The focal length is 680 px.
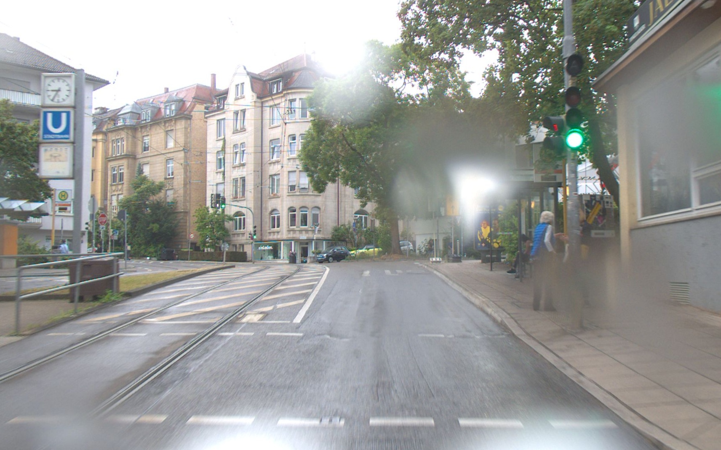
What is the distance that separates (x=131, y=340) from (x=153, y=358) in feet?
5.20

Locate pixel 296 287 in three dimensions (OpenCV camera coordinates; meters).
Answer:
(-1.59, 1.49, 17.14)

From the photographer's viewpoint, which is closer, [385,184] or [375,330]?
[375,330]

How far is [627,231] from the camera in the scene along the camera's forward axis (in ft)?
43.9

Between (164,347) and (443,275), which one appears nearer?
(164,347)

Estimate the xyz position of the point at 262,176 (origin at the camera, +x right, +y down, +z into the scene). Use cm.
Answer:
(-1095, -522, 7611)

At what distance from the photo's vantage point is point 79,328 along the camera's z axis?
11.1 metres

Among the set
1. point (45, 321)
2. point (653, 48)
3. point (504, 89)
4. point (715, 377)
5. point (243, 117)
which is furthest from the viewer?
point (243, 117)

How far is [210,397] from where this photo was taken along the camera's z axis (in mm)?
6508

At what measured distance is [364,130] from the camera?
4662 cm

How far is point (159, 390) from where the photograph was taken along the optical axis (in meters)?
6.92

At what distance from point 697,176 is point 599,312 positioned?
261 cm

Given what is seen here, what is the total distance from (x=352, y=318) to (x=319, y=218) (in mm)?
56082

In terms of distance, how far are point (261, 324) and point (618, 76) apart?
7.99 m

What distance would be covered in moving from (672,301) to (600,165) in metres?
6.47

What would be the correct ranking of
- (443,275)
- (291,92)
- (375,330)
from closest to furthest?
1. (375,330)
2. (443,275)
3. (291,92)

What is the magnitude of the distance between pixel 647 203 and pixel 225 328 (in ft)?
27.4

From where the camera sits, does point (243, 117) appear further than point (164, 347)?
Yes

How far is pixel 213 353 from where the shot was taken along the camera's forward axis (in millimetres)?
8653

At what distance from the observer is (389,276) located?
2071 centimetres

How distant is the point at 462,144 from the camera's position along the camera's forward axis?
5205cm

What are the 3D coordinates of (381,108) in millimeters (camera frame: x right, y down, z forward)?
(1436, -7709, 46921)

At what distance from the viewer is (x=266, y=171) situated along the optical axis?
249 feet
